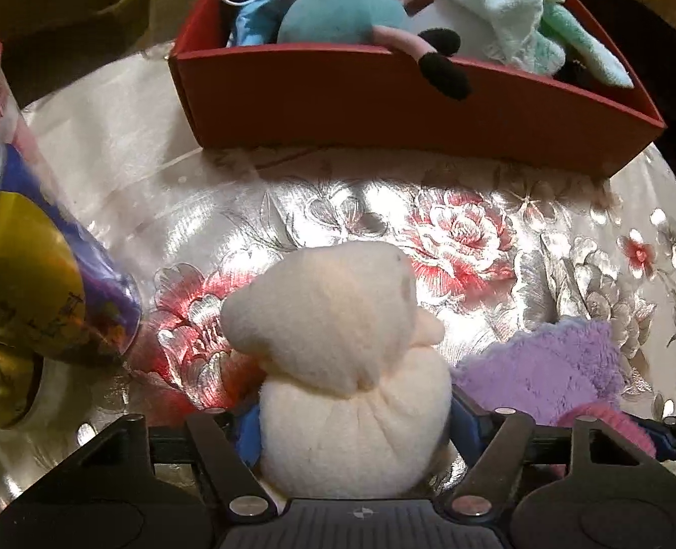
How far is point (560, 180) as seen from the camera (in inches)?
8.51

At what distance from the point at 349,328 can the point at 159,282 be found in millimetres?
116

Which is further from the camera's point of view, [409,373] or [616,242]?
[616,242]

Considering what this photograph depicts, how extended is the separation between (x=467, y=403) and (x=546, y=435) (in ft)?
0.108

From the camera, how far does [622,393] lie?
0.168 metres

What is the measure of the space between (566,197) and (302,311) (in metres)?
0.200

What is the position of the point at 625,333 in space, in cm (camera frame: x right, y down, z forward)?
(17.8, 3.3, 18.3)

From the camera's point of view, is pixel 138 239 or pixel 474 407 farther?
pixel 138 239

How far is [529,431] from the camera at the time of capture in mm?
82

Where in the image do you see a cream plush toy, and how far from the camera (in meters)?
[343, 350], 0.105 meters

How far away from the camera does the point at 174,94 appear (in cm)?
21.8

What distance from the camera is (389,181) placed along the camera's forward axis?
0.669 feet

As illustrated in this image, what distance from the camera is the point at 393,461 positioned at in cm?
10.2

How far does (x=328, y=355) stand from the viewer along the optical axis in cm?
10.6

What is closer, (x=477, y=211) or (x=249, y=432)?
(x=249, y=432)

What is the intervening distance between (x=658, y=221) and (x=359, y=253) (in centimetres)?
26.5

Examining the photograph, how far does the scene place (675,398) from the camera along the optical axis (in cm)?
17.0

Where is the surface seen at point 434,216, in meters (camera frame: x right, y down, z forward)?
(0.052, -0.032, 0.198)
